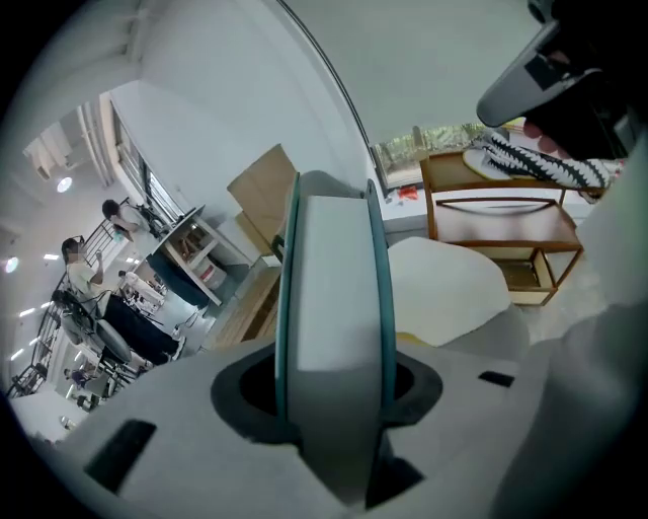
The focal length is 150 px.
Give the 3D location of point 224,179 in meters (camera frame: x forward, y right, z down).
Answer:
(1.011, -0.796, -0.635)

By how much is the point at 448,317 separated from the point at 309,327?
58.2 cm

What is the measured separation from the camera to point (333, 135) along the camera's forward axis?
580 millimetres

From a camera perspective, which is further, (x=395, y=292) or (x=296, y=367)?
(x=395, y=292)

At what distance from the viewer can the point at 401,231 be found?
2.744ft

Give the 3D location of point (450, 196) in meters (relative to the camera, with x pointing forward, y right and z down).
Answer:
(0.589, 0.611, -0.309)

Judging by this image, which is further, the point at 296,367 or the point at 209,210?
the point at 209,210

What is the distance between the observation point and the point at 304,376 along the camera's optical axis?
0.064 m

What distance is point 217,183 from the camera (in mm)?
1070

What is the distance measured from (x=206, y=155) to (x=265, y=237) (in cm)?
84.7

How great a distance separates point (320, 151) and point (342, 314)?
2.661 feet

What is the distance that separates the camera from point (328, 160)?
0.685 m

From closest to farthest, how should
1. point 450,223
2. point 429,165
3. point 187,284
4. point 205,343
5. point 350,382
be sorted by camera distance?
point 350,382, point 429,165, point 450,223, point 205,343, point 187,284

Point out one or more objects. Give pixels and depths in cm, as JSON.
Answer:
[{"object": "book", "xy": [334, 284], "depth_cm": 8.1}]

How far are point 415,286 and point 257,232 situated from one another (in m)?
1.275

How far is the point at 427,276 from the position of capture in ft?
1.469

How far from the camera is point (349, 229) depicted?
9.3 centimetres

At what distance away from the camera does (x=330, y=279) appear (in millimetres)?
82
